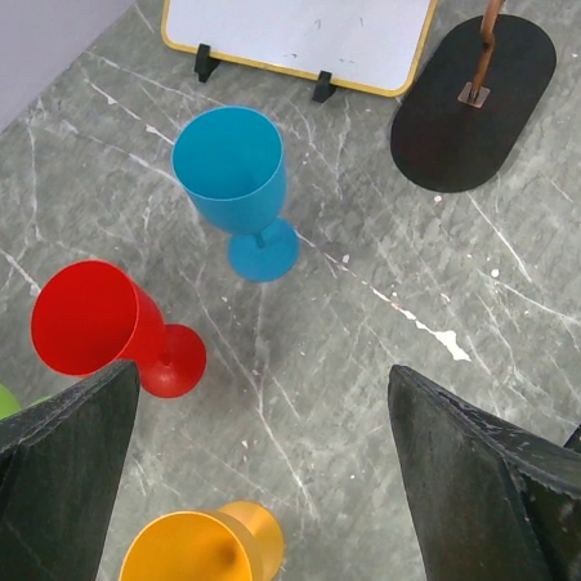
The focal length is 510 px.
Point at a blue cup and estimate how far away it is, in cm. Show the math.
Pixel: (229, 155)
Opposite edges: (204, 217), (284, 168)
Size in pixels = sqrt((284 - 204)**2 + (217 - 168)**2) = 94 px
Physical size ~ 7.2 cm
Depth = focal length * physical size / size in pixels = 510 * 7.2 / 94 = 39.1 cm
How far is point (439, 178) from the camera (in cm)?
50.8
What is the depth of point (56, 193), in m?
0.588
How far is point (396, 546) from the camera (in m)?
0.425
